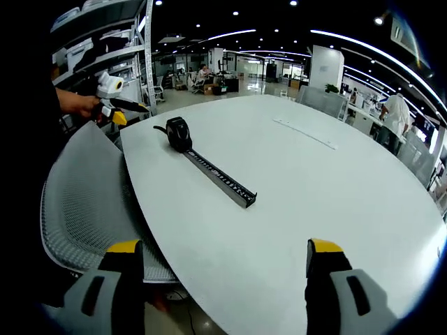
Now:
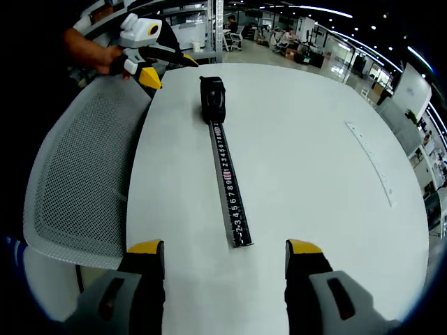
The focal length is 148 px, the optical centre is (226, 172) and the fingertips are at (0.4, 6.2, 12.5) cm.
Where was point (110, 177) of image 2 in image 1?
[118, 209]
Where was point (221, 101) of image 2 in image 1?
[187, 133]
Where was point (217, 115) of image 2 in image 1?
[187, 144]
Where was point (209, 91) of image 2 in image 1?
[178, 125]
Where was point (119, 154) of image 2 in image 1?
[115, 191]
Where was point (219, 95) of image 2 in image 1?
[185, 128]
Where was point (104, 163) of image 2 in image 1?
[107, 198]
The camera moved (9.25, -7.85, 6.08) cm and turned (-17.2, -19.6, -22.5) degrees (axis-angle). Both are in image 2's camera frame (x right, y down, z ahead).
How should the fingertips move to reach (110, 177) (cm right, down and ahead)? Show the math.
Match in image 1: (118, 209)
Lens distortion: too large to triangulate
Depth ≈ 20.5 cm
Right of the camera ≈ -20.7 cm
Down from the camera ≈ 0.9 cm
From the fingertips = (right, down, depth) - fingertips = (-20.7, 0.9, 20.5) - (0.4, 6.2, 12.5) = (-21.1, -5.3, 8.0) cm
Between the fingers? no
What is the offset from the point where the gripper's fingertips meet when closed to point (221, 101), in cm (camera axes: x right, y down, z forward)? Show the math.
Match in image 1: (187, 133)
Lens distortion: small
With the camera's turn undone = (187, 133) rotated by (17.2, 19.6, 22.5) degrees = (266, 78)
Parallax in x = 266 - 221 = 45 px
Pixels from centre = 266 - 226 = 40 px
Depth = (focal length · move right - pixels from centre · move ahead) / parallax = (148 · 9.25 - 40 · 6.08) / 45 = (1369 - 243.2) / 45 = 1125.8 / 45 = 25.0 cm
Right of the camera ≈ -0.8 cm
Down from the camera ≈ -13.1 cm
From the fingertips = (right, down, depth) - fingertips = (-0.8, -13.1, 25.0) - (0.4, 6.2, 12.5) = (-1.2, -19.3, 12.5) cm
Between the fingers? no
